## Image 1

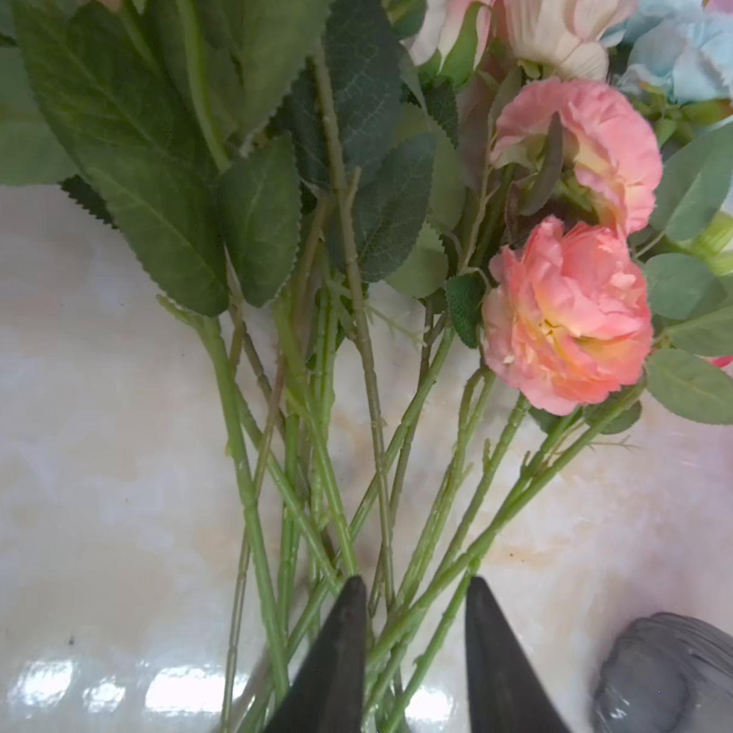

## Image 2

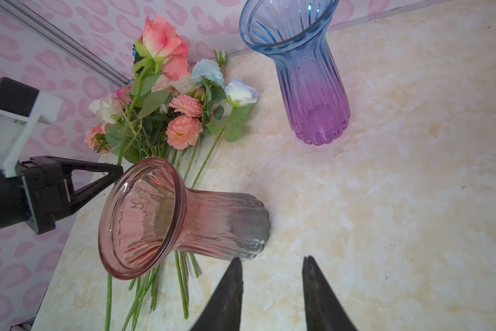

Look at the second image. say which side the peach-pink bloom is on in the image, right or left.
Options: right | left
left
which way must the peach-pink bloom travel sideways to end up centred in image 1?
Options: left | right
left
